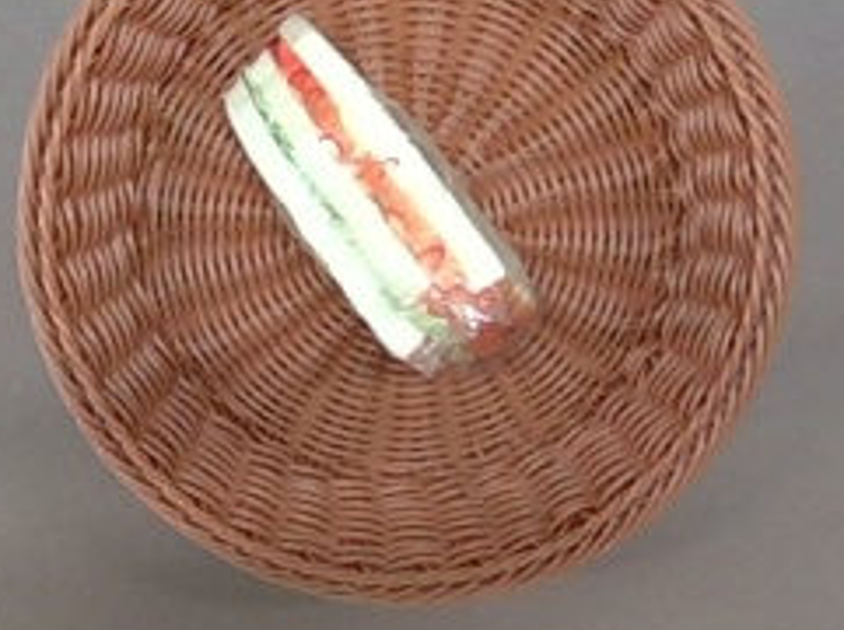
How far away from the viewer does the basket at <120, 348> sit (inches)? Approximately 21.3 in
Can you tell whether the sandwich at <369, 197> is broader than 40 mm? Yep
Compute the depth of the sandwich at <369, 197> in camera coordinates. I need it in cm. Approximately 46.4 cm
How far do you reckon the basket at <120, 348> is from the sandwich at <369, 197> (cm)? Approximately 13.5 cm
